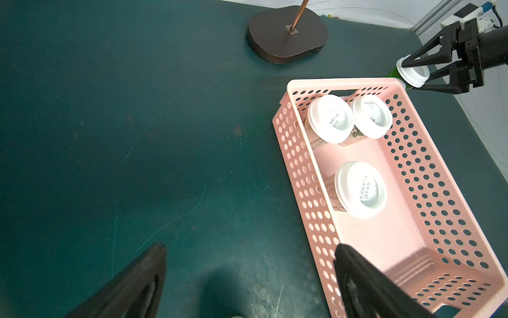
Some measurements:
If a crop mistakenly cut the white-lidded yogurt cup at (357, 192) out of the photo, which half was removed, left or right?
Answer: Right.
To put the yogurt lid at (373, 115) dead centre, is aiming the camera a bit more to the right the correct fix?
Answer: Yes.
Would a rule saying the gripper must be to the left of the yogurt lid, in the camera's view, be satisfied?
Answer: Yes.
In the camera view, is neither 'the gripper is right of the white-lidded yogurt cup' nor 'the white-lidded yogurt cup is left of the gripper' false?
Answer: No.
